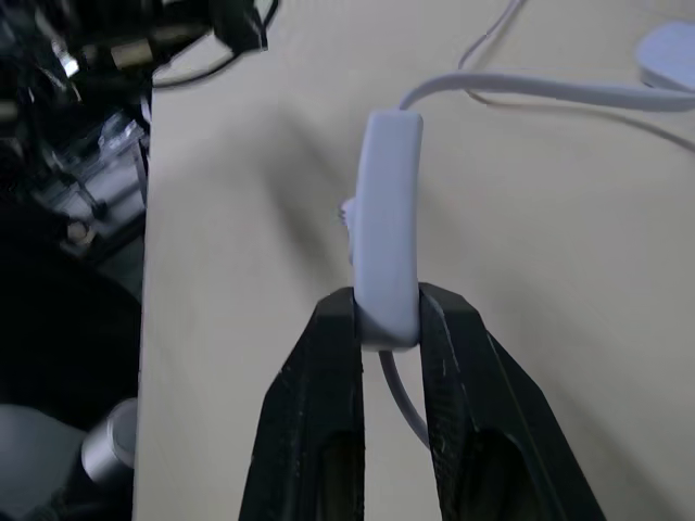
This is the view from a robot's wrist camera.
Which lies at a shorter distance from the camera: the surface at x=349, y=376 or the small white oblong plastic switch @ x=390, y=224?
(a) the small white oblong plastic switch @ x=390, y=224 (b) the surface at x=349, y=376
b
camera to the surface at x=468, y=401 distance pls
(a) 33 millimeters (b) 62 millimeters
b
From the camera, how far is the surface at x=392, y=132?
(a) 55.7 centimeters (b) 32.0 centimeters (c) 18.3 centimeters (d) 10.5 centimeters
d
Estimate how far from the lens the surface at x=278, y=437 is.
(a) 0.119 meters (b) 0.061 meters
b
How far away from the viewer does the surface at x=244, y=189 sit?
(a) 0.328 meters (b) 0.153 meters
a
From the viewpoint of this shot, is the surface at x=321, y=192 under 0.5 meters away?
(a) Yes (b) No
a
